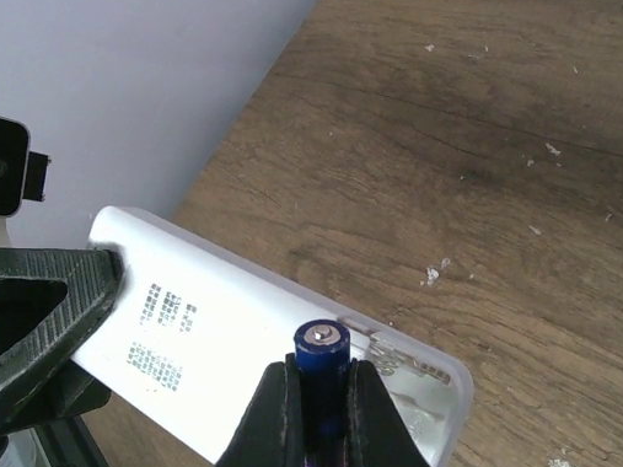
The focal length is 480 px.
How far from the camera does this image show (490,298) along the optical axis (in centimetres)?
35.4

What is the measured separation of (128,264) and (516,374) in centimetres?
27.8

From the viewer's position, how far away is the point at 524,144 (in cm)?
38.7

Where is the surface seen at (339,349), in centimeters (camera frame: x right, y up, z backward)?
(0.5, -2.0, -8.4)

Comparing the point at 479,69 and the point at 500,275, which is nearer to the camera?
the point at 500,275

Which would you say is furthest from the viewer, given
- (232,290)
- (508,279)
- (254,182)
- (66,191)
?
(66,191)

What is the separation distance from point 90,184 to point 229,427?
1.792 ft

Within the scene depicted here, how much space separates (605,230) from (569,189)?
0.136ft

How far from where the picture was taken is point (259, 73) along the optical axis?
693 mm

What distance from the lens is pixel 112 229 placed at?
15.4 centimetres

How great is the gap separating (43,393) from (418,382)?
0.484ft

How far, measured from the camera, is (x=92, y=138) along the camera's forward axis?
22.89 inches

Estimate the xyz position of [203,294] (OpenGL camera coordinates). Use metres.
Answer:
(-0.030, -0.017, -0.137)

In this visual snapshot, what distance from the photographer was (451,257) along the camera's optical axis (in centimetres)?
38.4

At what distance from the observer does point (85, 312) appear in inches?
5.73

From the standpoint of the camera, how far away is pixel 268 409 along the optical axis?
73 mm

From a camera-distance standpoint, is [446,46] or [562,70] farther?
[446,46]
